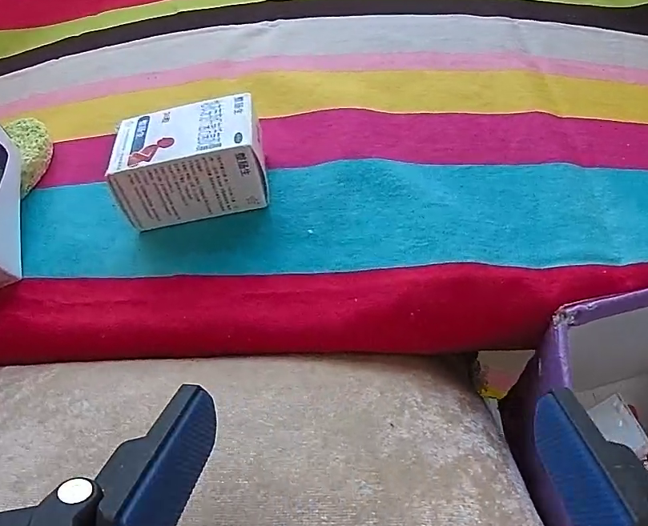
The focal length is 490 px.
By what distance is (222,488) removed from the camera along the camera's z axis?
0.402 ft

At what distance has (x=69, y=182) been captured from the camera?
25.7 centimetres

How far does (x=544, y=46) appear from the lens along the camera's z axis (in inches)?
11.51

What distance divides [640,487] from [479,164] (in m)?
0.185

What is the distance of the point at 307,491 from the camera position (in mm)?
124

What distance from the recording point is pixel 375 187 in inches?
8.73

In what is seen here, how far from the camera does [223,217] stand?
22.4 centimetres

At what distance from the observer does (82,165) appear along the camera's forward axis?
26.4 centimetres

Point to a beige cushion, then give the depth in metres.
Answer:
(302,506), 0.119 metres

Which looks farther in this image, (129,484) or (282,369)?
(282,369)

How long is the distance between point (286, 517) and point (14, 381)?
13.2cm

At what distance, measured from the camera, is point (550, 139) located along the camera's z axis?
0.763ft

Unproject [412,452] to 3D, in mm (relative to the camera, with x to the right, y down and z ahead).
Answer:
(26, 58, 142)

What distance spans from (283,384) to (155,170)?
10.3 cm

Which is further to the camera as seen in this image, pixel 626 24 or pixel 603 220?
pixel 626 24

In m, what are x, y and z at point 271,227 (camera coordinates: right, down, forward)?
(-0.023, -0.015, 0.218)

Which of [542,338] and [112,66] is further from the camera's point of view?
[112,66]

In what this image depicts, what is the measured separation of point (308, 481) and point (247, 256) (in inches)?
4.22
